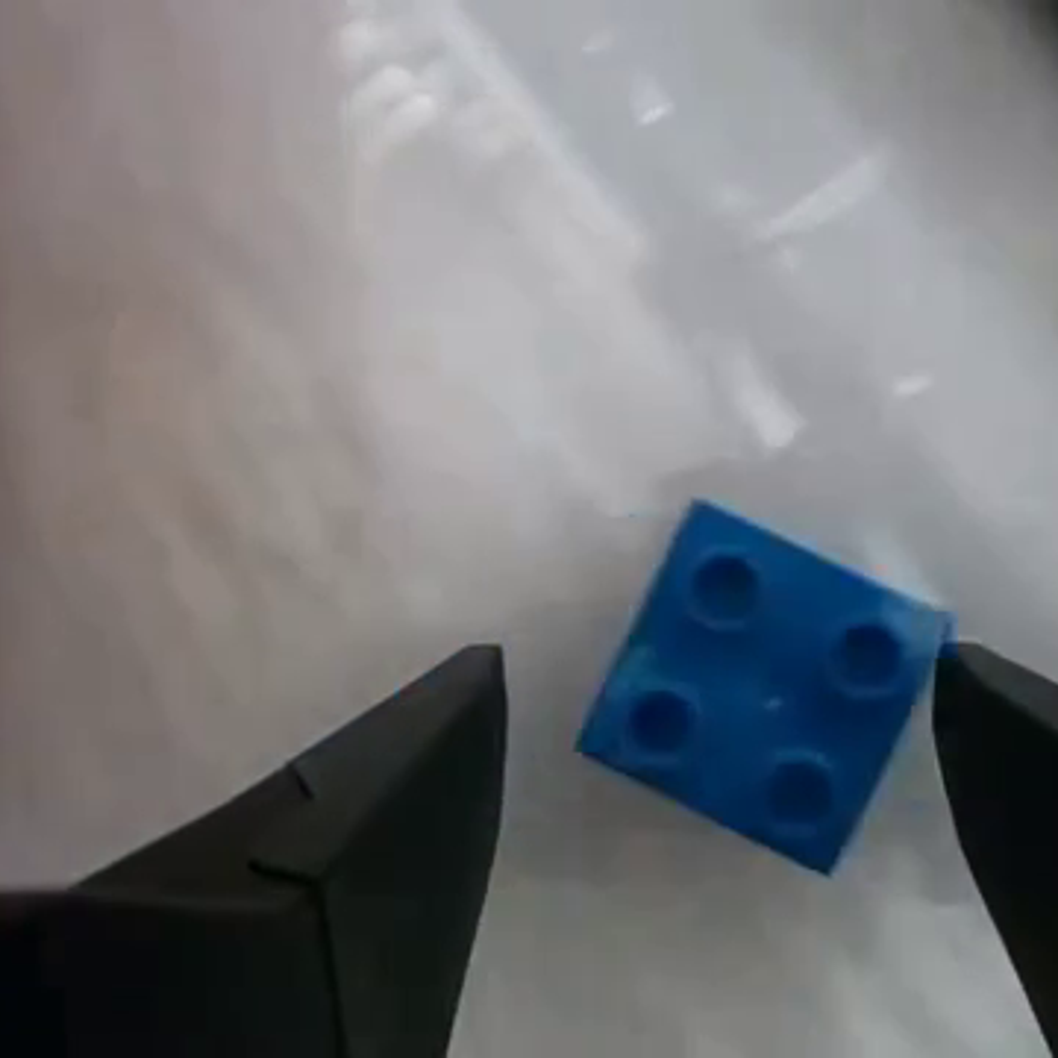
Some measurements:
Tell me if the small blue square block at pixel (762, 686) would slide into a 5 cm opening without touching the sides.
Yes
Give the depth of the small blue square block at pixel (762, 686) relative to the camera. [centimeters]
About 10.2 cm from the camera.
